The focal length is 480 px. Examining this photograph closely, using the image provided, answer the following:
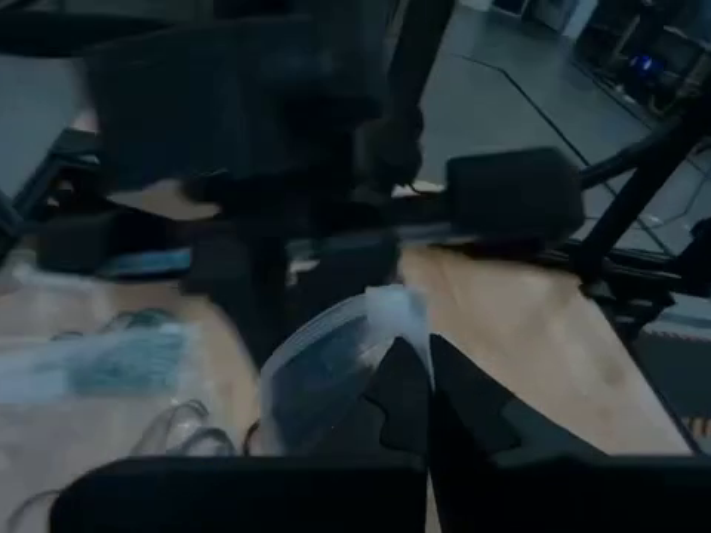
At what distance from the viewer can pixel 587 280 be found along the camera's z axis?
0.732 m

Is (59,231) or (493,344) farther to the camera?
(493,344)

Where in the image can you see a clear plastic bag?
[328,363]

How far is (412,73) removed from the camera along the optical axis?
0.502 metres

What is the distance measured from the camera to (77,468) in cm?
33.5

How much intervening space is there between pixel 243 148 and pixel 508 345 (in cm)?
51.1

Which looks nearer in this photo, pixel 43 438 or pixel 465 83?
pixel 43 438

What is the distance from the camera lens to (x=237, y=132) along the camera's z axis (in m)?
0.112

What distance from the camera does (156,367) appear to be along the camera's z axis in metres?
0.402

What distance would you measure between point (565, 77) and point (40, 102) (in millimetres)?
4937

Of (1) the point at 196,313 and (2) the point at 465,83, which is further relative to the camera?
(2) the point at 465,83

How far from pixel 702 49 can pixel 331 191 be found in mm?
6182

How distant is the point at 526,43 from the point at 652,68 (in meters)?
1.413

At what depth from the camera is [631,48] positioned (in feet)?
17.144

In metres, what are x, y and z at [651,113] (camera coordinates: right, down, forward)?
(3.316, -1.723, 5.170)

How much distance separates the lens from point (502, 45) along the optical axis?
5262 mm

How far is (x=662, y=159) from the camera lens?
60.9 cm

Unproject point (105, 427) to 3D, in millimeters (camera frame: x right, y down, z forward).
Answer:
(-183, 118, 360)
